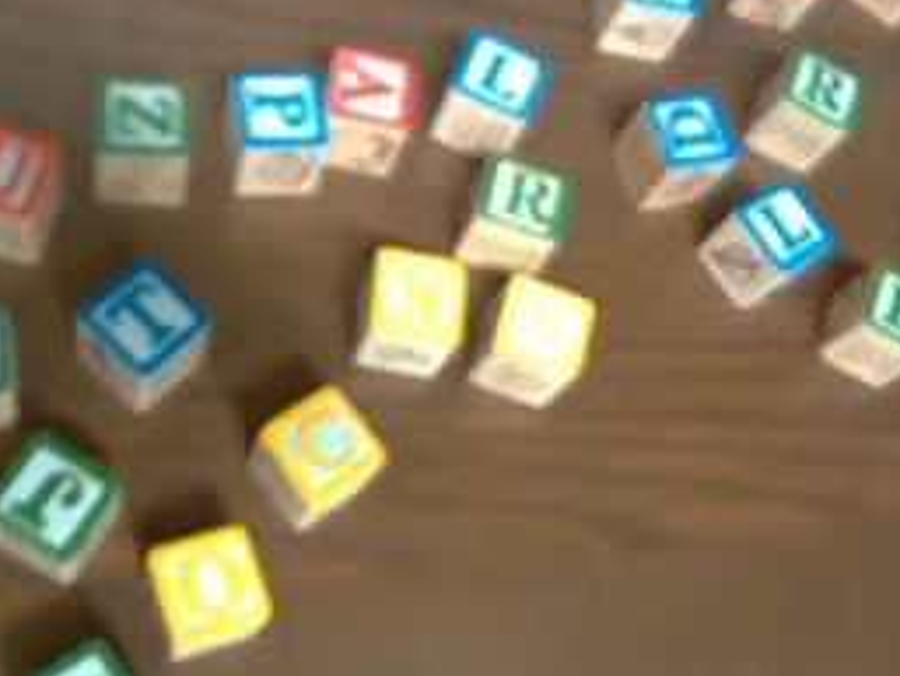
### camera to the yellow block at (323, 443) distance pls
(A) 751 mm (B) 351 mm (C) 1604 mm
(B) 351 mm

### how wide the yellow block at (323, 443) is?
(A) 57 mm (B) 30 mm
(B) 30 mm

